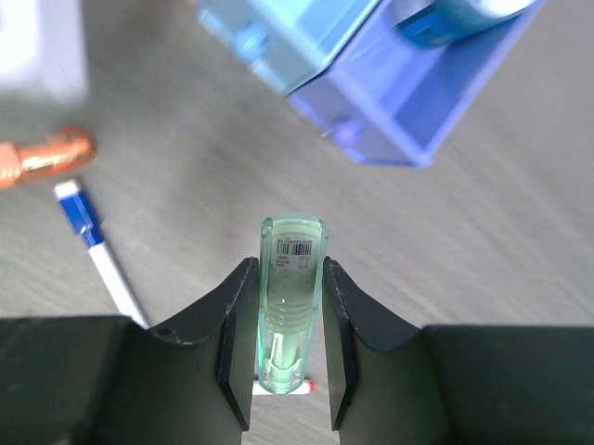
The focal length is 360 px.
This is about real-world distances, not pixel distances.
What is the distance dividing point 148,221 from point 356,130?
0.477 ft

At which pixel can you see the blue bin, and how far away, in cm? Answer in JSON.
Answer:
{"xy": [278, 42], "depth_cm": 18.2}

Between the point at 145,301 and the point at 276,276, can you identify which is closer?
the point at 276,276

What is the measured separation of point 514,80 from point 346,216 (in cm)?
18.9

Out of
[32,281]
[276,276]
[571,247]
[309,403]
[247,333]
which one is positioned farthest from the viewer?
[571,247]

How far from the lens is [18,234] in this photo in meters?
0.218

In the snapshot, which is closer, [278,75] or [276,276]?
[276,276]

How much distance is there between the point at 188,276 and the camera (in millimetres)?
251

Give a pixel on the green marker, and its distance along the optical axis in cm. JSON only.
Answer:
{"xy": [290, 297], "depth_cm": 13.9}

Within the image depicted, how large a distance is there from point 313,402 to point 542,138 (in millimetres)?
304

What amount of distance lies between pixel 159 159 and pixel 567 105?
352mm

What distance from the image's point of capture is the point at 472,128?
0.299m

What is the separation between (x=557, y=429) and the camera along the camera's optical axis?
2.8 centimetres

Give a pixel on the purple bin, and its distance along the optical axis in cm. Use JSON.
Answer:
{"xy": [408, 102], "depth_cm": 26.9}

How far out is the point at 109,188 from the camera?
229 millimetres

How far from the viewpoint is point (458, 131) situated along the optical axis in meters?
0.295

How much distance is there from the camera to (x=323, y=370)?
29.1 cm

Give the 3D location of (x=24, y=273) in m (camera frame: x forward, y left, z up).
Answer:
(0.222, 0.169, -0.032)

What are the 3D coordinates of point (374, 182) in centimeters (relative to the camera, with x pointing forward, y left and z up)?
(28.1, -5.9, 3.1)

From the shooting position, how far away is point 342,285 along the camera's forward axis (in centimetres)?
10.9
